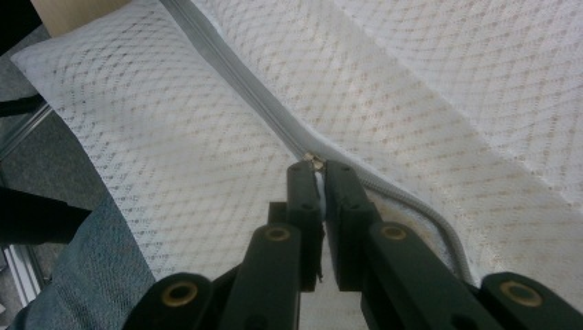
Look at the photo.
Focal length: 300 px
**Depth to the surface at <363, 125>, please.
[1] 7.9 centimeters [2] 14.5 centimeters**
2

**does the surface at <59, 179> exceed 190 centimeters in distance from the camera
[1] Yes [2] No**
2

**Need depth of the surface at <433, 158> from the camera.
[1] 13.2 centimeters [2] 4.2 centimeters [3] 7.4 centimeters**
1

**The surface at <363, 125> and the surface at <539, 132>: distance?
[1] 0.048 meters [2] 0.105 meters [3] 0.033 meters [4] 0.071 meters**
4

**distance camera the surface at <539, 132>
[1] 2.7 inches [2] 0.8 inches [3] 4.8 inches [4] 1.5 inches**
3

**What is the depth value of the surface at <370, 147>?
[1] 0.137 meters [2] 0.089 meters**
1

